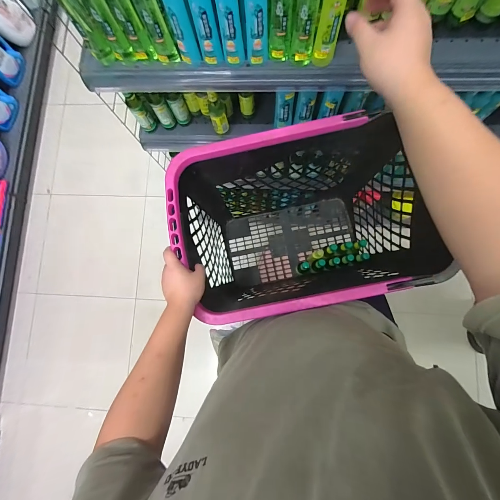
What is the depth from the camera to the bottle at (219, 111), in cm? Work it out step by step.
Edge pixels: (214, 92), (222, 135)
Real size across the view ~ 10.5 cm
Size in pixels = sqrt((222 - 214)**2 + (135 - 92)**2) = 44 px
Focal length ~ 270 px
Depth = focal length * real size / size in pixels = 270 * 10.5 / 44 = 64.4 cm
